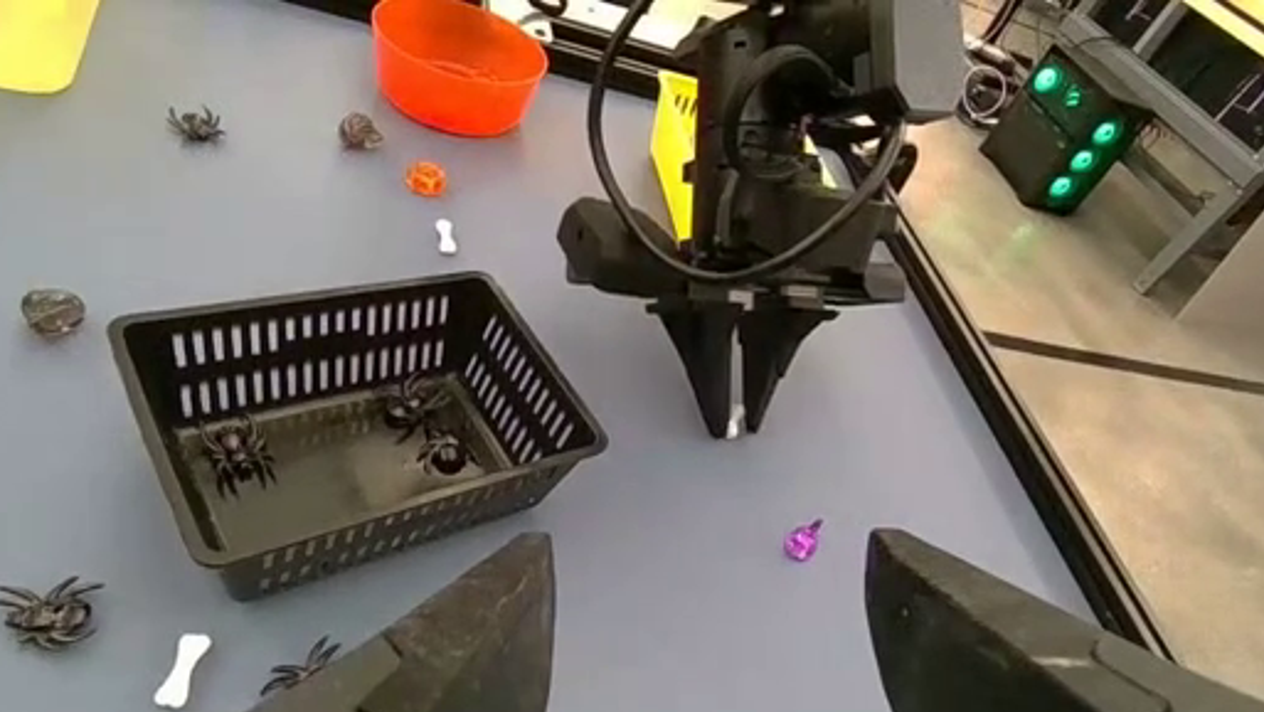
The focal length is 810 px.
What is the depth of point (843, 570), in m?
0.399
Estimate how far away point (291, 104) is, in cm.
50.1
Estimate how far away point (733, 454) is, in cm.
42.7
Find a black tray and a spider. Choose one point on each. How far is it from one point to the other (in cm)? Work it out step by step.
Black tray: at (518, 370), depth ≈ 35.7 cm
Spider: at (45, 604), depth ≈ 26.2 cm
Offset across the image ≈ 16.6 cm
Depth offset = 35.7 − 26.2 = 9.5 cm
Total distance = √(offset across the image² + depth offset²) = √(16.6² + 9.5²) = 19.1 cm
